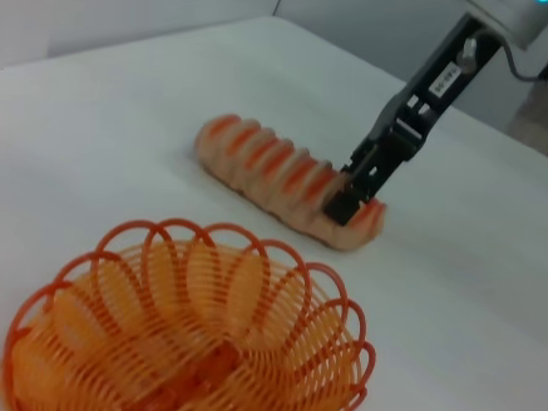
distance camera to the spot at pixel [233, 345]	36.9cm
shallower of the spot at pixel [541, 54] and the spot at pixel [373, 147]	The spot at pixel [373, 147]
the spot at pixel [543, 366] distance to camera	48.2cm
